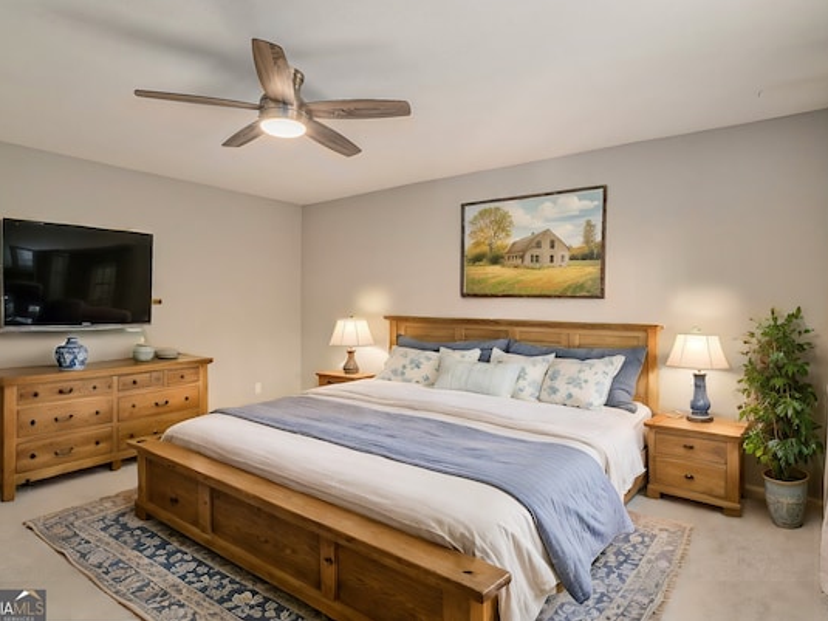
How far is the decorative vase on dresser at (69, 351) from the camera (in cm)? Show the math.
Opposite edges: (53, 353), (88, 353)
Real size ≈ 26.5 cm
Size in the image = 88 − 53 = 35 px
Focal length ≈ 500 px
Depth = focal length × real size ÷ size in the image = 500 × 26.5 ÷ 35 = 378.6 cm
